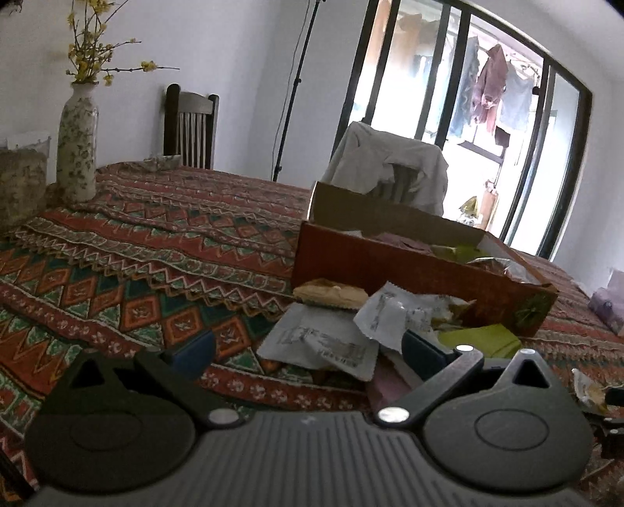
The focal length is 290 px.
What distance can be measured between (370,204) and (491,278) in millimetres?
249

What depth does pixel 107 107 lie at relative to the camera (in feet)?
1.560

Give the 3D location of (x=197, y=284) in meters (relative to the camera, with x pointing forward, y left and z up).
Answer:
(0.252, 0.102, -0.022)

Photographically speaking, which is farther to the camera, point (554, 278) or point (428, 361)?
point (554, 278)

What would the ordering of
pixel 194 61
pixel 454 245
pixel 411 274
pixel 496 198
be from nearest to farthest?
pixel 411 274, pixel 454 245, pixel 194 61, pixel 496 198

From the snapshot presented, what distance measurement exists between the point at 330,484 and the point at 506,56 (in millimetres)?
3650

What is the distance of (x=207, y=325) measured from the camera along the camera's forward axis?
0.209 metres

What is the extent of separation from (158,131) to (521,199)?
104.16 inches

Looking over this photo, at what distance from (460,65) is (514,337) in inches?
89.82

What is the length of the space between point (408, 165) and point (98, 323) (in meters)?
1.245

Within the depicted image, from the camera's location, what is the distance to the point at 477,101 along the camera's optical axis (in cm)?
243.8

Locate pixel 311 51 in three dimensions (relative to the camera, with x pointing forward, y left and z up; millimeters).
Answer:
(1572, -12, 1385)

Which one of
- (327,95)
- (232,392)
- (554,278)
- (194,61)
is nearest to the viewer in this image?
(232,392)

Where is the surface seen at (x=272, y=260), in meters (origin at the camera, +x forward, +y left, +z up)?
(0.331, 0.042, 0.000)

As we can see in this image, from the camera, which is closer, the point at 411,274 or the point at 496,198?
the point at 411,274

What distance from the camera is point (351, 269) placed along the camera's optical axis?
263mm

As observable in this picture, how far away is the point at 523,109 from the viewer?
2.237 metres

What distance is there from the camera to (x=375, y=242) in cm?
24.9

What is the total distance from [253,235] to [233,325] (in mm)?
185

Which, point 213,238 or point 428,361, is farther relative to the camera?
point 213,238

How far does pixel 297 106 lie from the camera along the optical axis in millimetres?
1729

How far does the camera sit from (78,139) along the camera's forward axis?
304mm

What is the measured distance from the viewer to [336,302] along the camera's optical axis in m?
0.212
